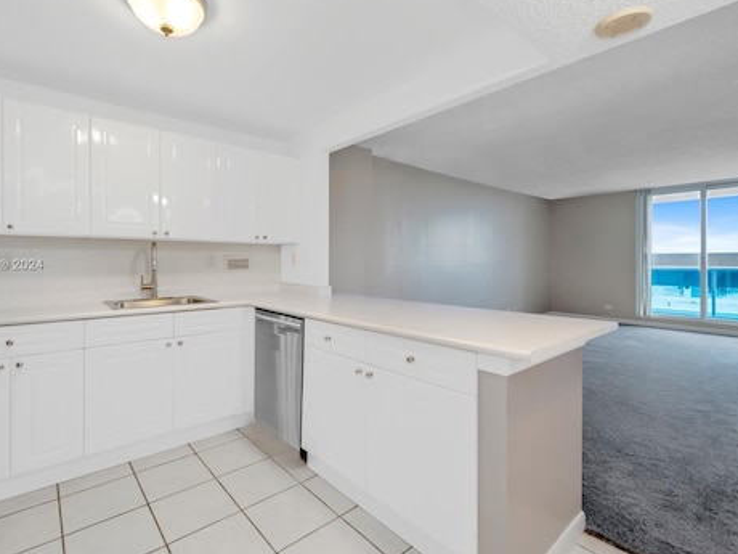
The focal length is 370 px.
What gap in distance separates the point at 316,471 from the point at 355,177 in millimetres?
2594

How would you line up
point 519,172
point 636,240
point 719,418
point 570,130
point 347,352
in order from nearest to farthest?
point 347,352, point 719,418, point 570,130, point 519,172, point 636,240

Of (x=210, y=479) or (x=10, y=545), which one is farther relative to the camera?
(x=210, y=479)

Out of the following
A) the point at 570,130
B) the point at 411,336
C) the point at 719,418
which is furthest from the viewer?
the point at 570,130

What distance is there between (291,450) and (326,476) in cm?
43

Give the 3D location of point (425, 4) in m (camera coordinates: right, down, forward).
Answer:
(0.25, -1.23, 1.63)

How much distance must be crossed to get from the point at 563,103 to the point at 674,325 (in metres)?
5.68

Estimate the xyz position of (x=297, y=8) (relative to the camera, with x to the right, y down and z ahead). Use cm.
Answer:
(-33, -123, 163)

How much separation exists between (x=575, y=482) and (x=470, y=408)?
0.80 m

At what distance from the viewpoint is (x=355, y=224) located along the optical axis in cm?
365

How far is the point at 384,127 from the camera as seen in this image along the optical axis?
8.36 ft

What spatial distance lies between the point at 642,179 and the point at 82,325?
7183mm

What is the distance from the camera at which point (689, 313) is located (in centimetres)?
668

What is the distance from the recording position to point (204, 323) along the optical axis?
247cm

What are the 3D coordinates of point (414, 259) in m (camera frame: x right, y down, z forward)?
(0.58, -0.25, 4.97)

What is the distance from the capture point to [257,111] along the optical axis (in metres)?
2.75

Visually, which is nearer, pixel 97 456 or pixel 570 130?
pixel 97 456

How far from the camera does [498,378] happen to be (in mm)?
1280

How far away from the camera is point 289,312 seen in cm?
221

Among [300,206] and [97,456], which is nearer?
[97,456]

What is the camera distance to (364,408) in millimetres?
1774

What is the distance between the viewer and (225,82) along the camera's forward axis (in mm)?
2293

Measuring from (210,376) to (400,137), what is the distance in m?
2.77
